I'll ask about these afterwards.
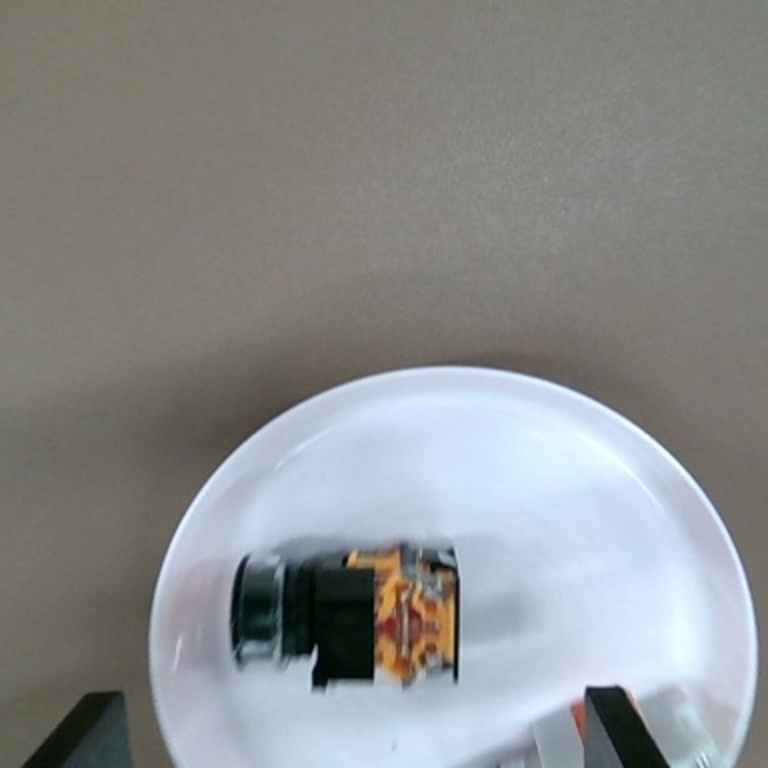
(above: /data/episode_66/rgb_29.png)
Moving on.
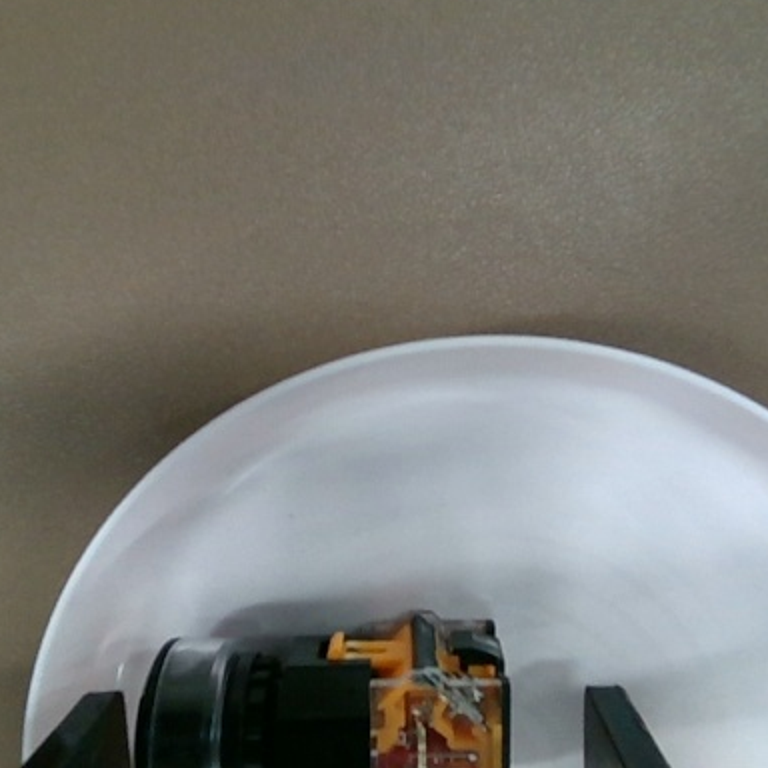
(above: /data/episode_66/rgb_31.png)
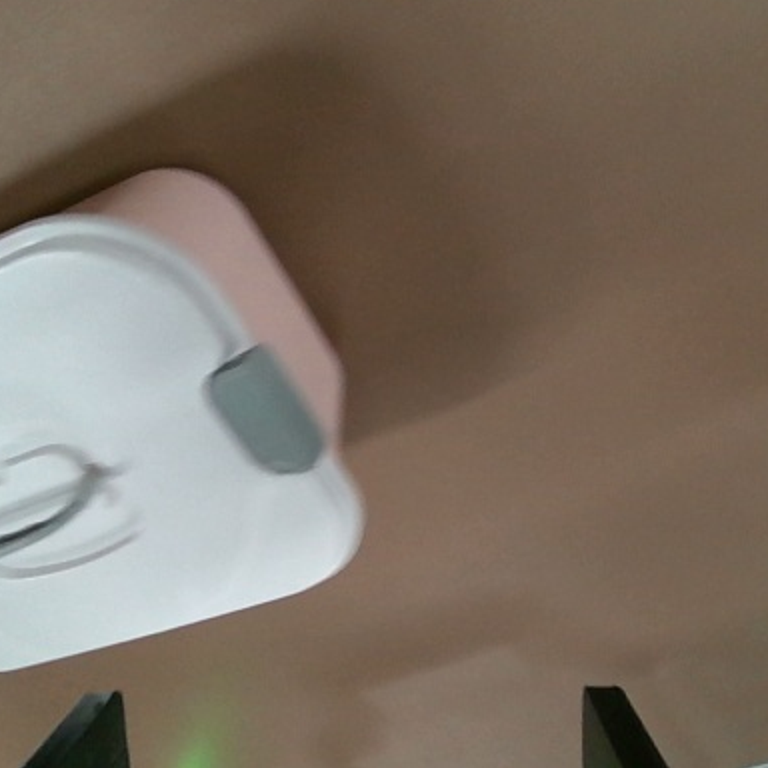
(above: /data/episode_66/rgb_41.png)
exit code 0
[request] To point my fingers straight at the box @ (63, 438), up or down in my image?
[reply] The answer is up.
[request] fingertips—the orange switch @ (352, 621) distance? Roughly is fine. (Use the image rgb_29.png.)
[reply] About 64 mm.
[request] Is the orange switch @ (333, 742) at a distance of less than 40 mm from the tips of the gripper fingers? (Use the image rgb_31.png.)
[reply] yes
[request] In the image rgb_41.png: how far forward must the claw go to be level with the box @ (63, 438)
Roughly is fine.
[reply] Looks like 220 mm.
